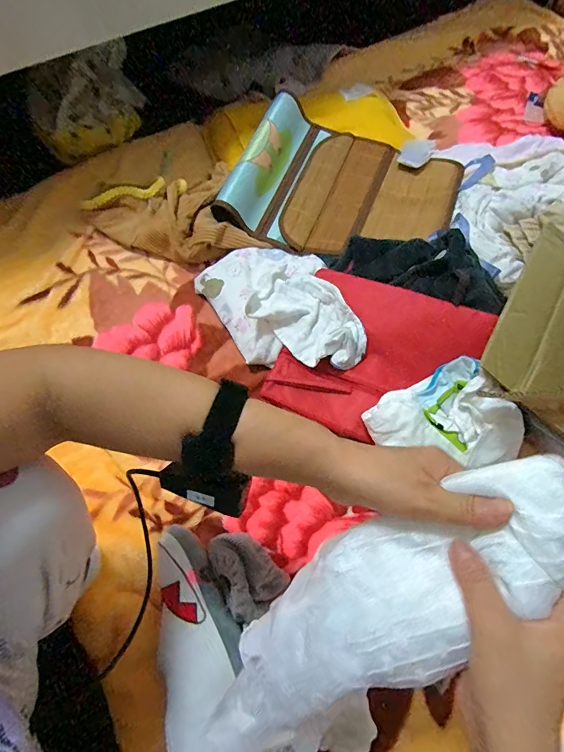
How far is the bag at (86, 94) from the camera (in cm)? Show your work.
Edges: (34, 132), (141, 93)
Physical size ≈ 23.8 cm
Apparent size = √((141 - 34)² + (132 - 93)²) = 114 px
Focal length ≈ 400 px
Depth = focal length × physical size / apparent size = 400 × 23.8 / 114 = 83.5 cm
